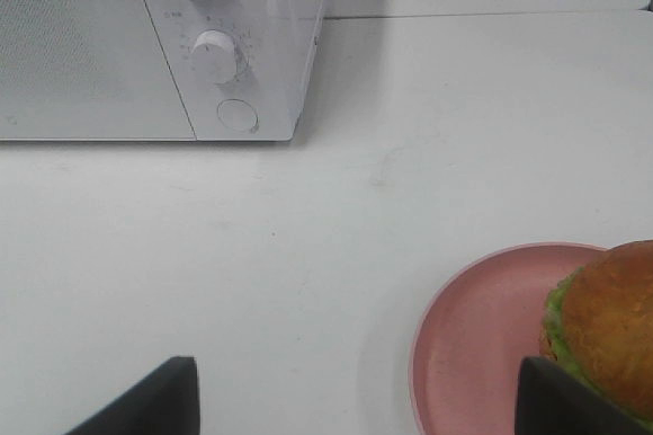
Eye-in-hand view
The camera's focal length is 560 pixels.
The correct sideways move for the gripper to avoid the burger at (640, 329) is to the left.
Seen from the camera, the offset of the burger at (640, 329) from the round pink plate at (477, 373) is 5.7 centimetres to the right, 4.4 centimetres up and 10.0 centimetres back.
